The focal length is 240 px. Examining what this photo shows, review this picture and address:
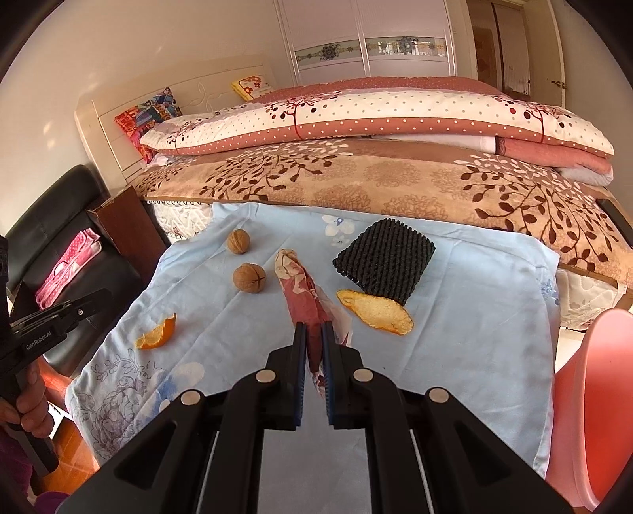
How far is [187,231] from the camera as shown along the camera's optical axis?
2.436ft

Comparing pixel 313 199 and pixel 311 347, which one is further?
pixel 313 199

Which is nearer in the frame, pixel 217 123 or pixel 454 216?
pixel 454 216

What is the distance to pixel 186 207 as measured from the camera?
0.67m

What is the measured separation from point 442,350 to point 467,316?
0.05m

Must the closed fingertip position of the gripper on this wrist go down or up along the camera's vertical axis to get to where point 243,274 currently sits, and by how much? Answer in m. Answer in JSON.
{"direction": "up", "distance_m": 0.030}

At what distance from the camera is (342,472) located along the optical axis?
0.13 metres

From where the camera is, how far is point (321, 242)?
12.41 inches

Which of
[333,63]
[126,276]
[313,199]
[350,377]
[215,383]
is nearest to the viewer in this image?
[350,377]

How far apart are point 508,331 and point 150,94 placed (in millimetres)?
1798

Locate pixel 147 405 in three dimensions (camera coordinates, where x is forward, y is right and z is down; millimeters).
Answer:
(179, -173, 143)

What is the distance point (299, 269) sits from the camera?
14.3 centimetres

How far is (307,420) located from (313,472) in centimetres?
4.5

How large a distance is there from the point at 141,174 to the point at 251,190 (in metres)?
1.05

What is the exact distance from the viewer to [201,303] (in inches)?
10.86

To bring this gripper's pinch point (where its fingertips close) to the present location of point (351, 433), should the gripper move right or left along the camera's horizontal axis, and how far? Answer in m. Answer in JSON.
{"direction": "right", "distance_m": 0.026}

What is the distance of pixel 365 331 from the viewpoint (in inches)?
8.39

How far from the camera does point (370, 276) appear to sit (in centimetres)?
22.5

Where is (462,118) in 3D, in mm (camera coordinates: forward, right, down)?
(365, 308, -313)

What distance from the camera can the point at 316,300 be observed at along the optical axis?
131mm

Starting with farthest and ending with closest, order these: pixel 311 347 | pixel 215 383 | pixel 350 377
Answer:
pixel 215 383 → pixel 311 347 → pixel 350 377

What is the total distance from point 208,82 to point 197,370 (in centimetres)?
192.5

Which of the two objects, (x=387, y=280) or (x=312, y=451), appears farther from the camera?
(x=387, y=280)

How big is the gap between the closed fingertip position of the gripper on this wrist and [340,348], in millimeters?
33

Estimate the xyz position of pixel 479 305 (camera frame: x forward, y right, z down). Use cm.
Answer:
(20.2, 16.5, 3.6)

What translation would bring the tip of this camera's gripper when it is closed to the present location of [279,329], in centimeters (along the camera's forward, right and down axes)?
(10.3, -3.5, 2.3)

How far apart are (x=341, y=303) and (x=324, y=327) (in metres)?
0.11
